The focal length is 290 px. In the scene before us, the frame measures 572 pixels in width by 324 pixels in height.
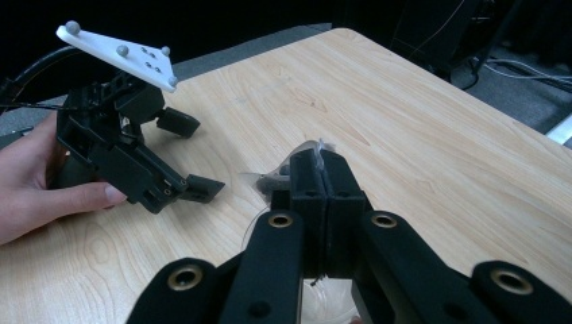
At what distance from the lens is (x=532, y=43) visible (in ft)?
5.47

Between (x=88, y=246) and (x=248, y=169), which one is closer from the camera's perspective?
(x=88, y=246)

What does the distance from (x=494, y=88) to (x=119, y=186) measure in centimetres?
184.2

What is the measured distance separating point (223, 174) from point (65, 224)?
14.4 centimetres

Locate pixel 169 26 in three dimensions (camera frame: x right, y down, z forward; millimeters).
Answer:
(-378, -440, 948)

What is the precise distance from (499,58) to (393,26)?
2.435ft

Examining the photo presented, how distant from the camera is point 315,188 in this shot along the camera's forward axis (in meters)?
0.09

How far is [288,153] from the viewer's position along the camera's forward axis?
325mm

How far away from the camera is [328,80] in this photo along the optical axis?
419mm

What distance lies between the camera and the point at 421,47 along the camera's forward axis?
1426 mm

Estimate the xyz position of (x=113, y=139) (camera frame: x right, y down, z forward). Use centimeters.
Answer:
(-12.0, -1.5, 20.4)

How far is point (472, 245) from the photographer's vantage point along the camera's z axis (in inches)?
10.34

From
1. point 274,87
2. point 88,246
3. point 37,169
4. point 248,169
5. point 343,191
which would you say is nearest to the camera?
point 343,191

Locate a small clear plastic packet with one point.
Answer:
(266, 181)

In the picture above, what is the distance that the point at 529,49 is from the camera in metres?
1.69

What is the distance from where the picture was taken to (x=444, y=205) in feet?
0.95

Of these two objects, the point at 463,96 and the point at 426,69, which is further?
the point at 426,69

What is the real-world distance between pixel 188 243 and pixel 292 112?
199 millimetres
